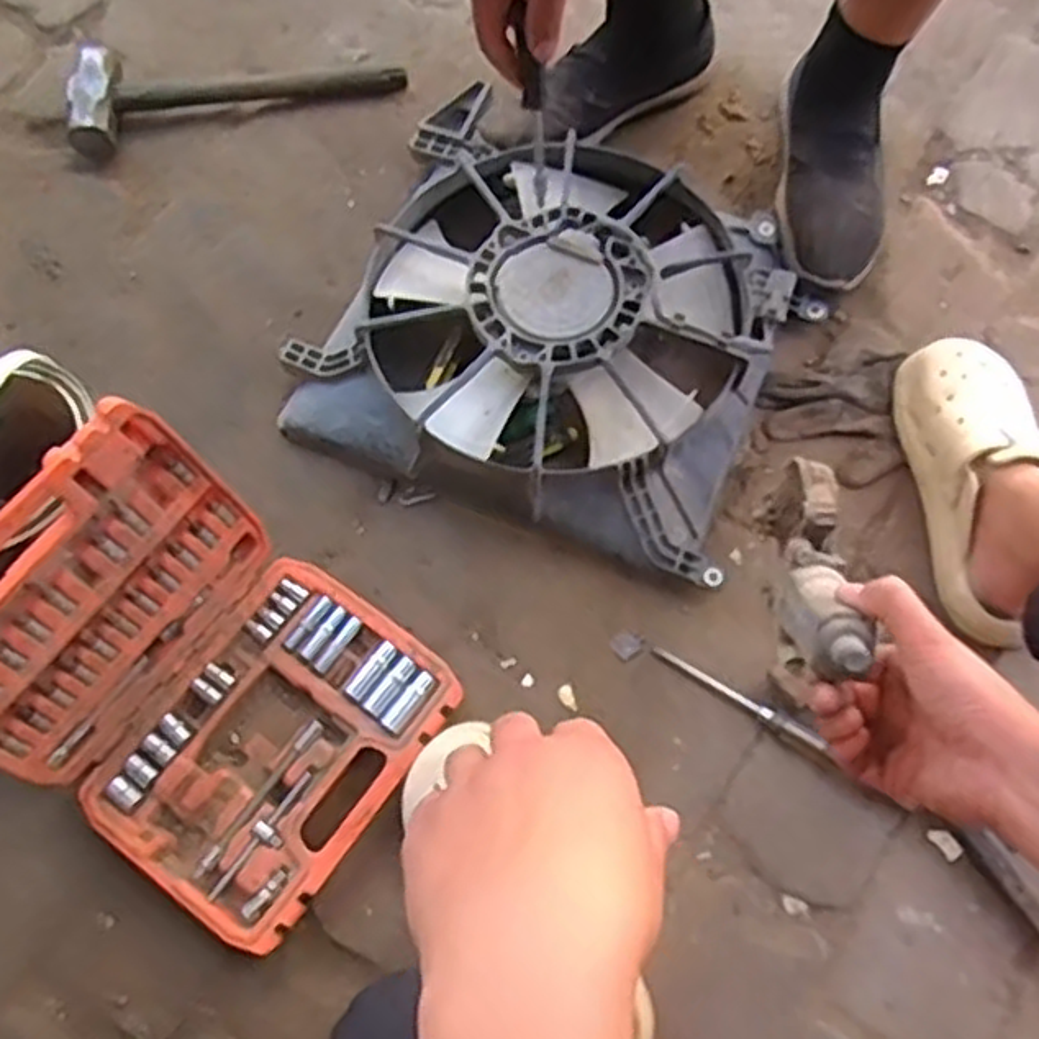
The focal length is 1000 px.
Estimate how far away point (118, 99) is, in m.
0.989
